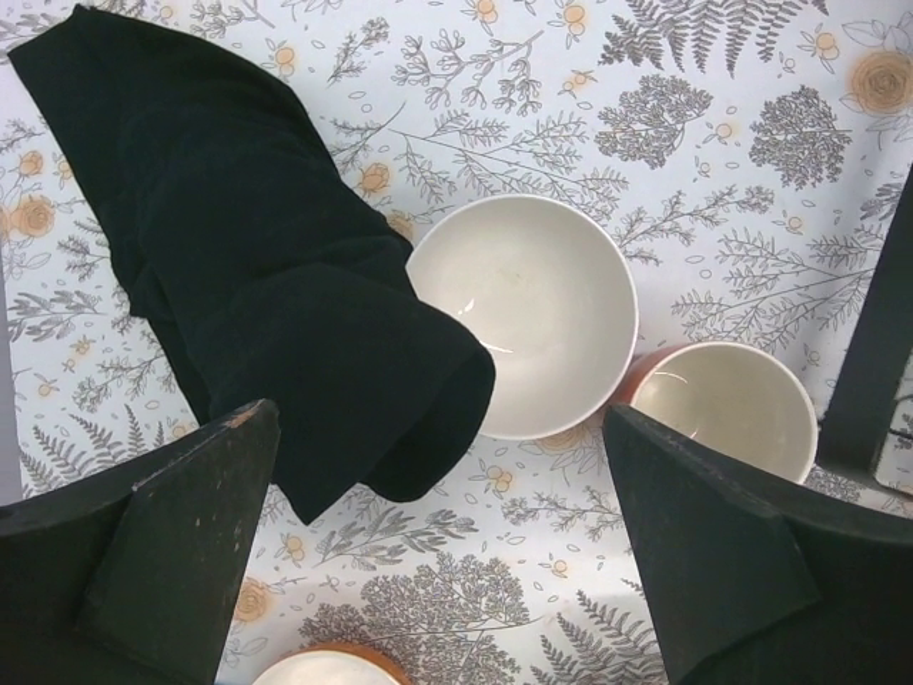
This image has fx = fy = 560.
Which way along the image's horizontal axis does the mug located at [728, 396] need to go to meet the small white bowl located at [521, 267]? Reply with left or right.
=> left
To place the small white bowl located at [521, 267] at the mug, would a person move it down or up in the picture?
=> down
